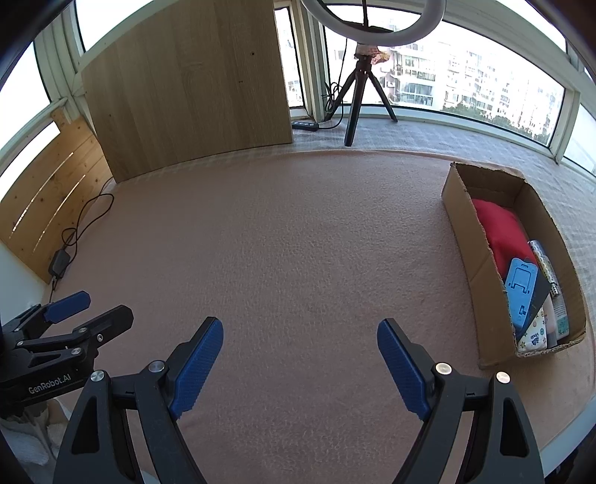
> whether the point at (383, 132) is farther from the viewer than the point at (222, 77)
yes
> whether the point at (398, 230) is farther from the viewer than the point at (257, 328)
yes
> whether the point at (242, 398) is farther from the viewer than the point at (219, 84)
no
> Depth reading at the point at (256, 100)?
0.360 m
